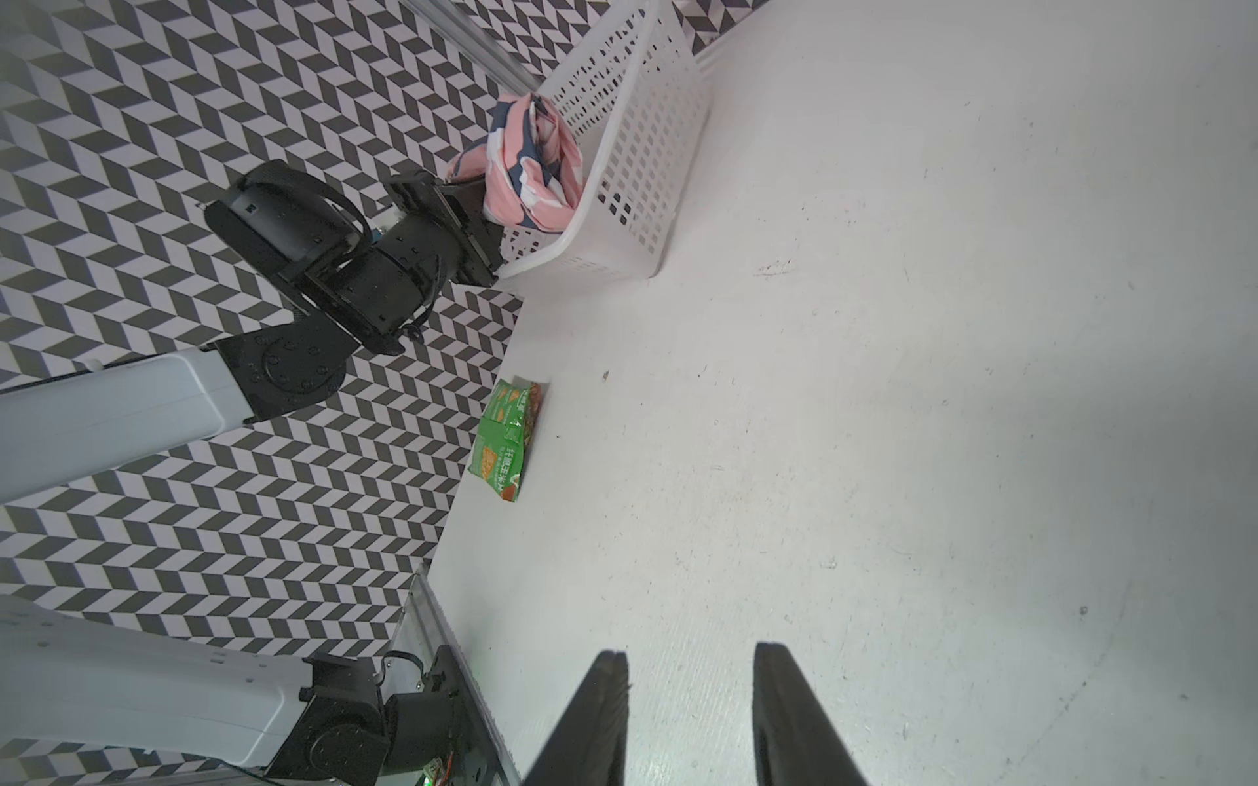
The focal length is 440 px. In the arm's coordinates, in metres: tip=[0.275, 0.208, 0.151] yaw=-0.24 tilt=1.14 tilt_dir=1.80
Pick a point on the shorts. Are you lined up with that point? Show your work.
Shorts: at (535, 171)
Where the gripper would land if lowered vertically: (894, 655)
Gap right in the picture: about -0.165 m
Gap up in the picture: about 0.334 m
Picture right, in the arm's axes = (cos(yaw), sin(yaw)) = (cos(-0.24), sin(-0.24)) = (0.971, -0.238)
Picture up, in the arm's axes = (-sin(yaw), cos(yaw)) = (0.238, 0.971)
Move = gap right * picture right + gap up * picture up = -0.165 * (0.971, -0.238) + 0.334 * (0.238, 0.971) = (-0.081, 0.364) m
New position = tip + move = (0.275, 0.208) + (-0.081, 0.364) = (0.194, 0.572) m
Length of the move = sqrt((-0.081)^2 + 0.364^2) = 0.373 m
Lined up (within 0.02 m)? 0.373 >= 0.02, so no
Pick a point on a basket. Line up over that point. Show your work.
Basket: at (647, 155)
Where the gripper would land if lowered vertically: (894, 655)
Gap right in the picture: about -0.093 m
Gap up in the picture: about 0.346 m
Picture right, in the arm's axes = (cos(yaw), sin(yaw)) = (cos(-0.24), sin(-0.24)) = (0.971, -0.238)
Picture up, in the arm's axes = (-sin(yaw), cos(yaw)) = (0.238, 0.971)
Move = gap right * picture right + gap up * picture up = -0.093 * (0.971, -0.238) + 0.346 * (0.238, 0.971) = (-0.008, 0.358) m
New position = tip + move = (0.275, 0.208) + (-0.008, 0.358) = (0.267, 0.566) m
Length of the move = sqrt((-0.008)^2 + 0.358^2) = 0.358 m
Already lined up (within 0.02 m)? 0.358 >= 0.02, so no
